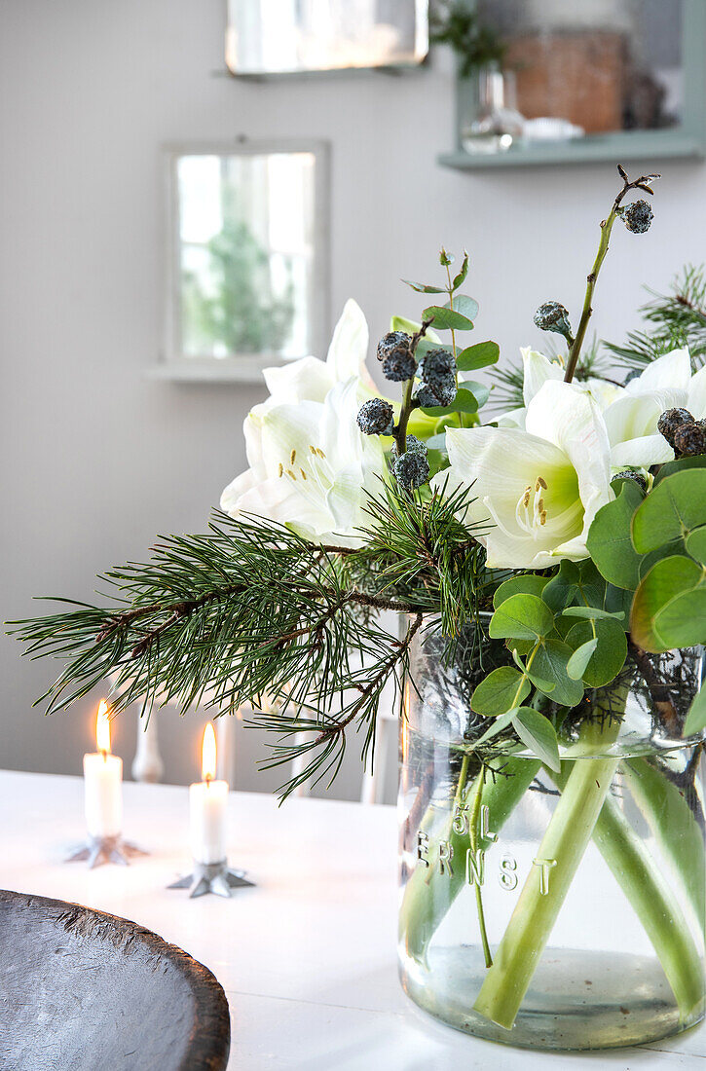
The straight-line distance between the glass vase located at (492, 113) and the star-shaped candle holder located at (212, 879) is 4.1 feet.
The real-world length of the glass vase located at (492, 113) comes to approximately 0.4 feet.
The glass vase located at (492, 113) is roughly 0.2 feet across.
At its longest, the star-shaped candle holder located at (212, 879) measures roughly 0.2 feet.
